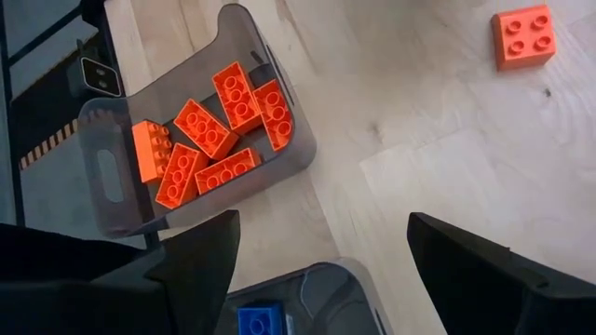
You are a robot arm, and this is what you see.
Between the point at (372, 30) and the point at (31, 125), the lens is nearest to the point at (372, 30).
When the point at (89, 143) and the point at (463, 288) are compared by distance to the camera, the closer is the point at (463, 288).
Of the point at (510, 78) and the point at (135, 167), the more remote from the camera is the point at (135, 167).
In the real scene, the point at (31, 125) and the point at (463, 288) are separated by 240.7 cm, point to point.
The camera's distance to the point at (434, 189) comes out to 24.7 cm.
